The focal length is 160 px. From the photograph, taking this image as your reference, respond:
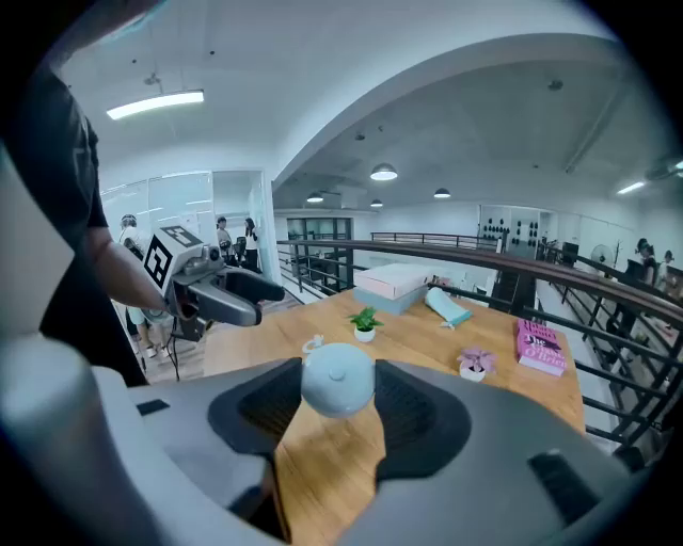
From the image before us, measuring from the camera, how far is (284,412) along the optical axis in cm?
8.2

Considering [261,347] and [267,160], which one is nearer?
[261,347]

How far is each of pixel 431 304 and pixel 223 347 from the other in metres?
0.780

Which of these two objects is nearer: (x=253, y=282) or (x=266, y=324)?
(x=253, y=282)

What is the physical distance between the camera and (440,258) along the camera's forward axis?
0.823 meters

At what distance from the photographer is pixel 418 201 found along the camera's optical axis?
547.9 centimetres

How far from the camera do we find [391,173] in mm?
2527

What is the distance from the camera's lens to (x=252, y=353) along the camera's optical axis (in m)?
0.421

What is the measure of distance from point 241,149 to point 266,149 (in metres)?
0.443

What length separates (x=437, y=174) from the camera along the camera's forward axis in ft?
14.122

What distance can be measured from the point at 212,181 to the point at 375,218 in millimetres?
6564

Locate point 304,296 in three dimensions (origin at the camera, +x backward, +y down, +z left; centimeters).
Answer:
(-260.4, 28.4, 59.9)

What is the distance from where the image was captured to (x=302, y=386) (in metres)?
0.099

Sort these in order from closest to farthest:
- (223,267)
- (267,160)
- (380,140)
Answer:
(223,267), (267,160), (380,140)

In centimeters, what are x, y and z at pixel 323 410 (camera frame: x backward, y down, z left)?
(-9.4, 9.1, 1.2)

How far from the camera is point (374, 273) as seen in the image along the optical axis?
0.723 m

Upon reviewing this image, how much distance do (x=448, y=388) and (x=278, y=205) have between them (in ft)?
18.429

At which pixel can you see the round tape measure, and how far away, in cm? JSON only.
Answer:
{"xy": [338, 387], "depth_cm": 9.7}
